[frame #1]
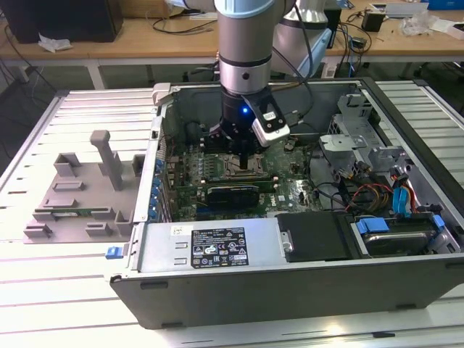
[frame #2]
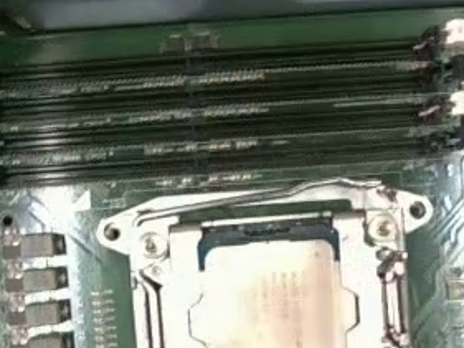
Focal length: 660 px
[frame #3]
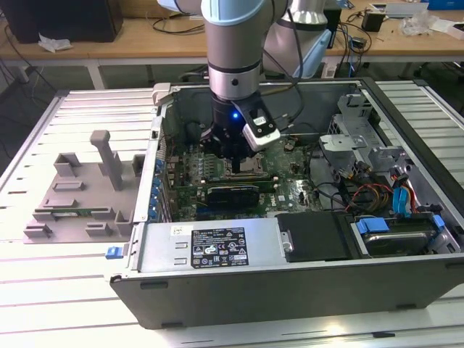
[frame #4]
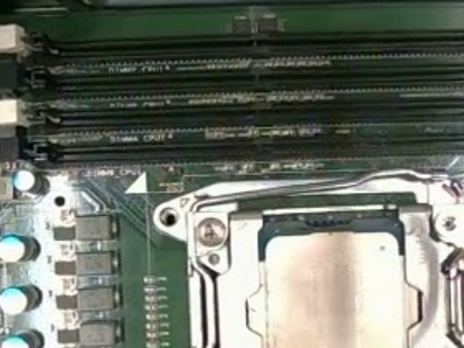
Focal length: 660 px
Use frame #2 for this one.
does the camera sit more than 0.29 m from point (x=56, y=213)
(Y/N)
N.
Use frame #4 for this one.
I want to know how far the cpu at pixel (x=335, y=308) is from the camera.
About 0.186 m.
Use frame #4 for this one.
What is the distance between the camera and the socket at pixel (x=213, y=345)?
About 0.188 m.
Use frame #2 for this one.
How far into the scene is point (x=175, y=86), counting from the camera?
About 0.206 m.
